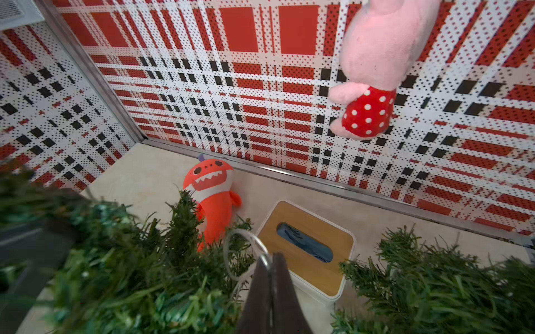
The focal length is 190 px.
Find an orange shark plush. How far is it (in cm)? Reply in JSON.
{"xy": [209, 179], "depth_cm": 45.3}
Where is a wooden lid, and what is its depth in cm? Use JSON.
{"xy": [322, 274], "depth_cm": 33.3}
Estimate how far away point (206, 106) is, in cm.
54.7
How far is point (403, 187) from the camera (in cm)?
48.4
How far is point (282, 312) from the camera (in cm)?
6.2
